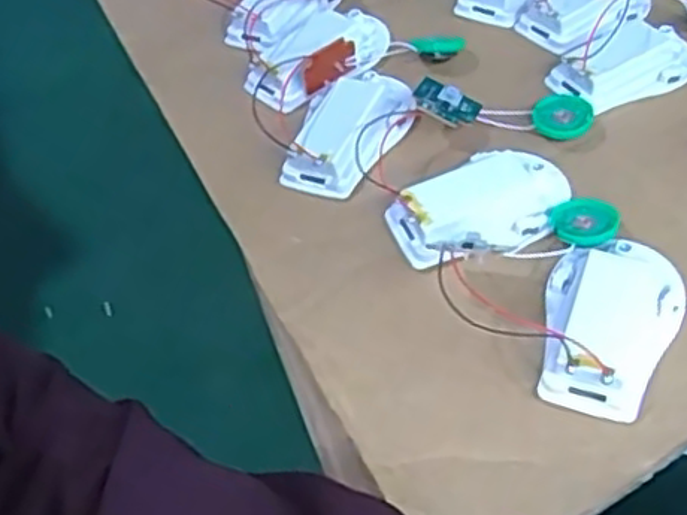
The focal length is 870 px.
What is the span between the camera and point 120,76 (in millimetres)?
1989

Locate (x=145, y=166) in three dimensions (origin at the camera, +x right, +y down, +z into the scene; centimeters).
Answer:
(-42.0, -20.3, 195.2)

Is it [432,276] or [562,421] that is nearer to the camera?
[562,421]

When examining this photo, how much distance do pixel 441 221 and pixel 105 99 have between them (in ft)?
5.72

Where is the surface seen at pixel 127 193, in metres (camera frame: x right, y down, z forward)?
(-0.452, -0.144, 1.944)

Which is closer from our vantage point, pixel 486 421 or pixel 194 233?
pixel 486 421

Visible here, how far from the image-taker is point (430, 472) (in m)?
0.32

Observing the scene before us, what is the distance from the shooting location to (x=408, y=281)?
37.2 cm

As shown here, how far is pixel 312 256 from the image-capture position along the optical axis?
0.39 m

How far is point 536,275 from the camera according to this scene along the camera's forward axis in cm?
35.4

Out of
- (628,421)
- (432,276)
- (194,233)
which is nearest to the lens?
(628,421)

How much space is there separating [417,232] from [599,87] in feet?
0.40

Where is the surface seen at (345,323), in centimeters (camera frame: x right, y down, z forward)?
(0.2, 2.6, 36.3)

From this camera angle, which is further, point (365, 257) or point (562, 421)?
point (365, 257)

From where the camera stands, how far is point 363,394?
34.3 centimetres

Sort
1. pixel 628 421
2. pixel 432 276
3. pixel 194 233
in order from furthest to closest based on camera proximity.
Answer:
pixel 194 233 → pixel 432 276 → pixel 628 421

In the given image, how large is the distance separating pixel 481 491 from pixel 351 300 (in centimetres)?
9.7

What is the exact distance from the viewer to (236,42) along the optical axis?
49.0 centimetres

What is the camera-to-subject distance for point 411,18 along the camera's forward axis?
48.6 cm

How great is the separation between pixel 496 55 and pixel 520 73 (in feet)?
0.06

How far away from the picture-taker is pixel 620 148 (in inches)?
15.63

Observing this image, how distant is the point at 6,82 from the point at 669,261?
73.39 inches

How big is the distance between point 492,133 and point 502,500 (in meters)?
0.18
